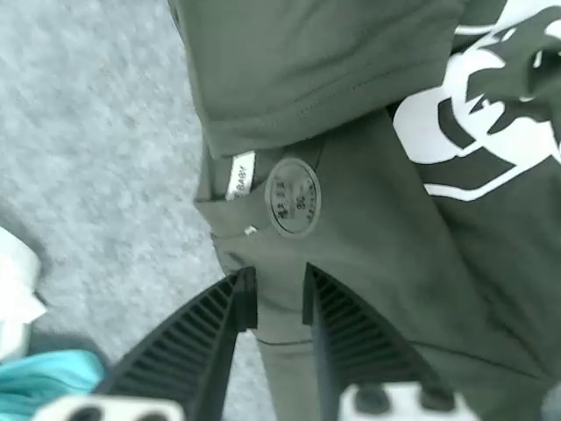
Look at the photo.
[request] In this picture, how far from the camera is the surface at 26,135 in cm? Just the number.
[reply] 20.9
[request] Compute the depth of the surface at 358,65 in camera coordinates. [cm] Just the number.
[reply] 17.6
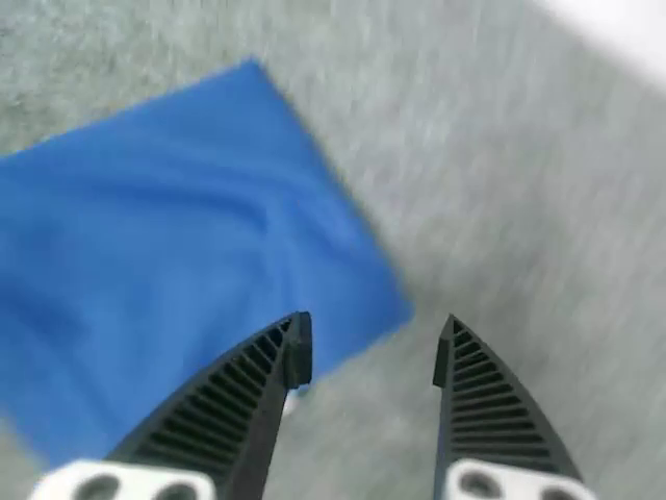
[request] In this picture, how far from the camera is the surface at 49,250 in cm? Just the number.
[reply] 20.8
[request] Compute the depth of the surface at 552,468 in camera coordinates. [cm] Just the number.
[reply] 7.8
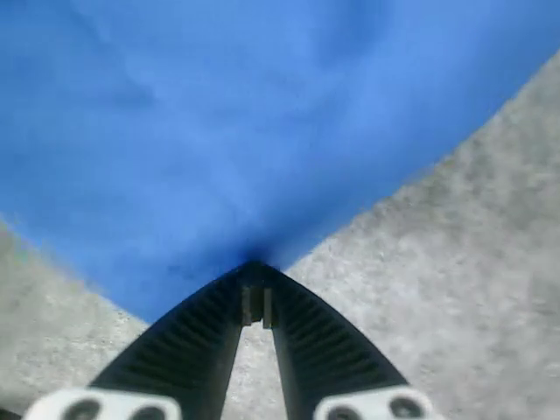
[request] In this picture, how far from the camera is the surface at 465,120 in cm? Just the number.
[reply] 11.9
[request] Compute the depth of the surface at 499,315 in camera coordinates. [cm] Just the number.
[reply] 16.1
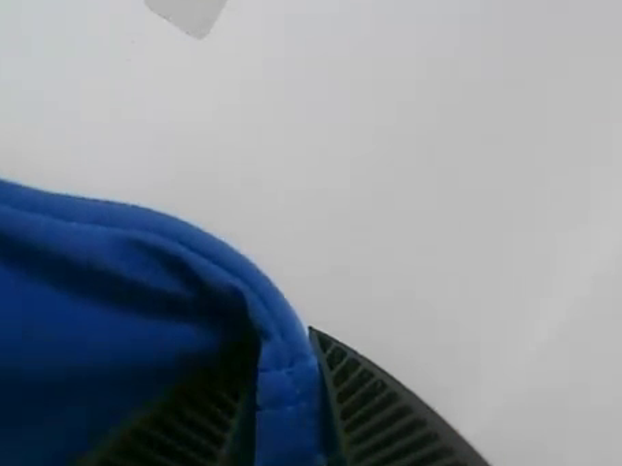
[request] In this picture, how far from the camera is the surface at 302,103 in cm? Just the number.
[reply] 58.7
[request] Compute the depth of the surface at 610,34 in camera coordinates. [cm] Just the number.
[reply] 62.5
